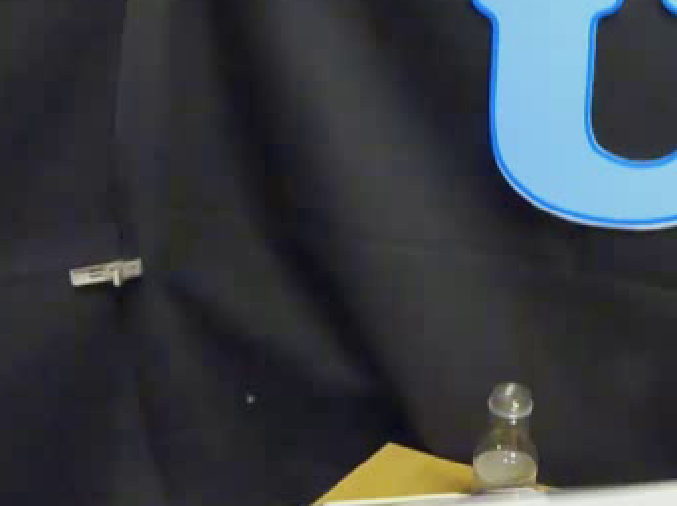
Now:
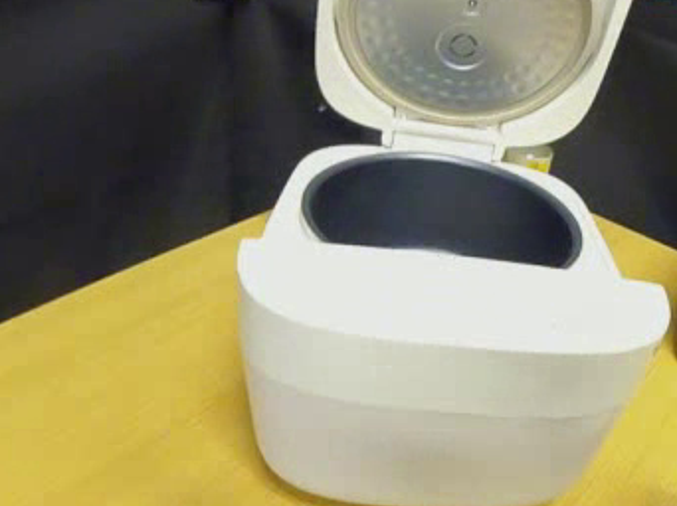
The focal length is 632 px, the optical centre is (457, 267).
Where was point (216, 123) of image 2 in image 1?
[134, 424]
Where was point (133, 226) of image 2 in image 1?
out of view
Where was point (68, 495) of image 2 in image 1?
out of view
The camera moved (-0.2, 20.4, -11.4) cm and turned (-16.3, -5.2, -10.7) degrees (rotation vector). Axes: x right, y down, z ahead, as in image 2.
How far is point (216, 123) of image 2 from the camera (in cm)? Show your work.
Same point in image 1: (134, 424)
Lens distortion: too large to triangulate
Depth by eye ≈ 101.9 cm
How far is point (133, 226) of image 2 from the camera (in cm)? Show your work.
Same point in image 1: out of view, so can't triangulate
Depth by eye ≈ 98.0 cm
